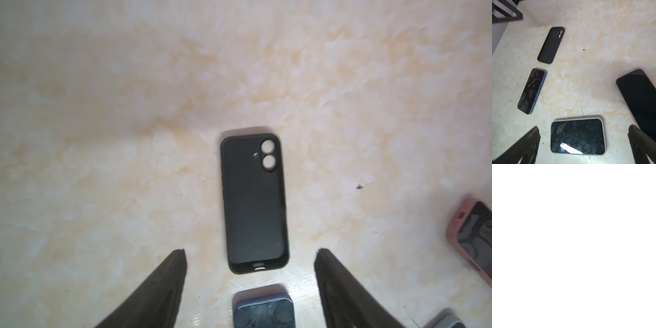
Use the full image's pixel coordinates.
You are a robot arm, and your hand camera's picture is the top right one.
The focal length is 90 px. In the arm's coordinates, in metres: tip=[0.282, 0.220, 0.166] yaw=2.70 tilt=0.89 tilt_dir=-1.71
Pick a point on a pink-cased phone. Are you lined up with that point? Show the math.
Pink-cased phone: at (649, 106)
Spot straight below the gripper: (604, 121)
Offset right in the image ~ 0.100 m
Offset up in the image ~ 0.031 m
Image right, in the arm's axes = (cos(yaw), sin(yaw)) = (cos(2.70), sin(2.70)) = (-0.904, 0.427)
Image up, in the arm's axes = (-sin(yaw), cos(yaw)) = (-0.427, -0.904)
Move = offset right * image right + offset up * image up = 0.100 * (-0.904, 0.427) + 0.031 * (-0.427, -0.904) = (-0.104, 0.015) m
Goal = tip + move = (0.282, 0.220) + (-0.104, 0.015) = (0.178, 0.235) m
Distance to move = sqrt((-0.104)**2 + 0.015**2) = 0.105 m
Lined up (within 0.02 m)? 0.105 >= 0.02, so no
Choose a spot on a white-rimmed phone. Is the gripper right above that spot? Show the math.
White-rimmed phone: at (577, 136)
Spot straight below the gripper: (604, 121)
Offset right in the image ~ -0.067 m
Offset up in the image ~ -0.032 m
Image right, in the arm's axes = (cos(yaw), sin(yaw)) = (cos(2.70), sin(2.70)) = (-0.904, 0.427)
Image up, in the arm's axes = (-sin(yaw), cos(yaw)) = (-0.427, -0.904)
Move = offset right * image right + offset up * image up = -0.067 * (-0.904, 0.427) + (-0.032) * (-0.427, -0.904) = (0.074, 0.000) m
Goal = tip + move = (0.282, 0.220) + (0.074, 0.000) = (0.356, 0.220) m
Distance to move = sqrt(0.074**2 + 0.000**2) = 0.074 m
Lined up (within 0.02 m)? 0.074 >= 0.02, so no
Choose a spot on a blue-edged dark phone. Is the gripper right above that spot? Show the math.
Blue-edged dark phone: at (531, 91)
Spot straight below the gripper: (604, 121)
Offset right in the image ~ -0.244 m
Offset up in the image ~ 0.091 m
Image right, in the arm's axes = (cos(yaw), sin(yaw)) = (cos(2.70), sin(2.70)) = (-0.904, 0.427)
Image up, in the arm's axes = (-sin(yaw), cos(yaw)) = (-0.427, -0.904)
Move = offset right * image right + offset up * image up = -0.244 * (-0.904, 0.427) + 0.091 * (-0.427, -0.904) = (0.182, -0.186) m
Goal = tip + move = (0.282, 0.220) + (0.182, -0.186) = (0.464, 0.034) m
Distance to move = sqrt(0.182**2 + (-0.186)**2) = 0.260 m
Lined up (within 0.02 m)? 0.260 >= 0.02, so no
